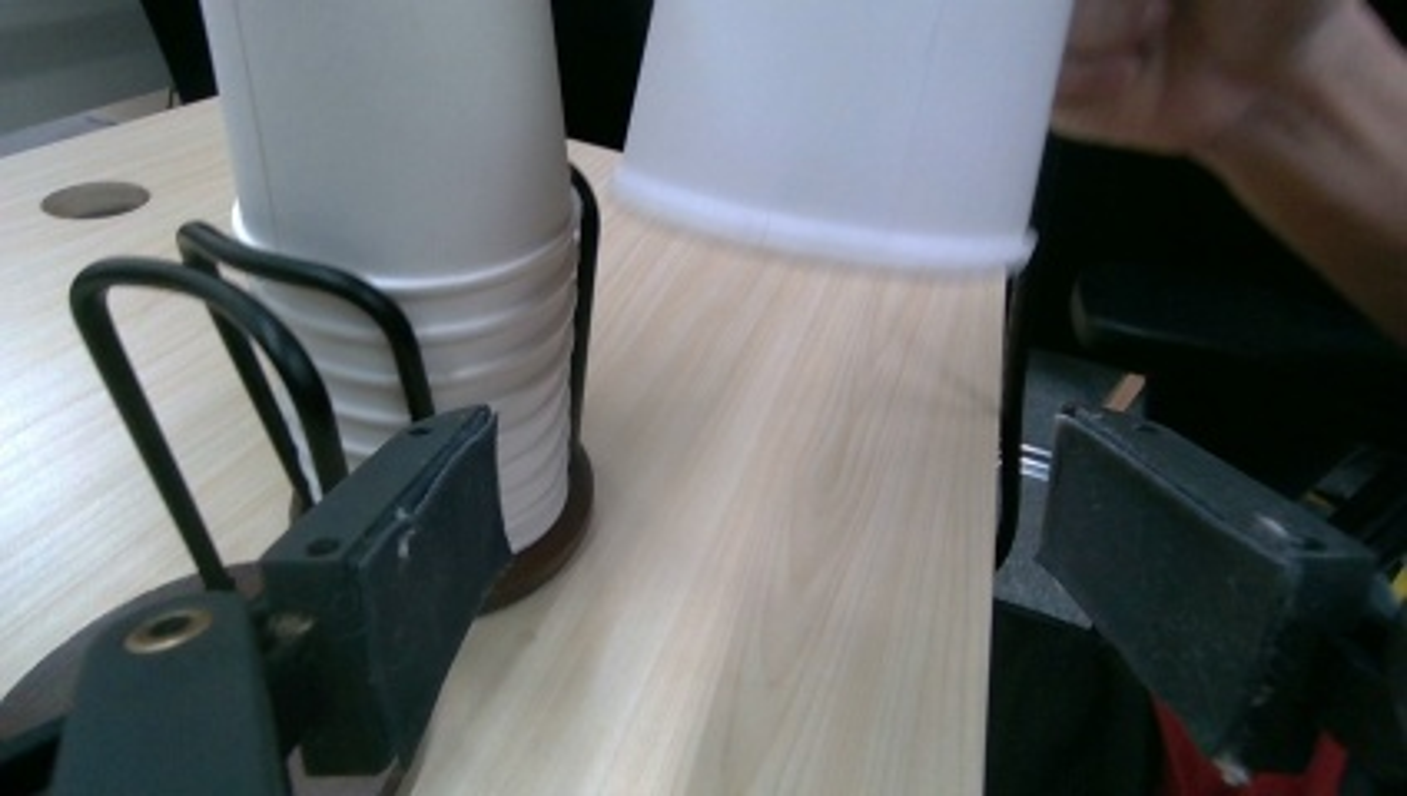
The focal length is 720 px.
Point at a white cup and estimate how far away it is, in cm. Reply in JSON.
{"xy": [841, 117], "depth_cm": 11.1}
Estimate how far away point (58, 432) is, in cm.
27.8
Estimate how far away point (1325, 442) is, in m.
0.345
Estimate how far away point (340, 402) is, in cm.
19.0
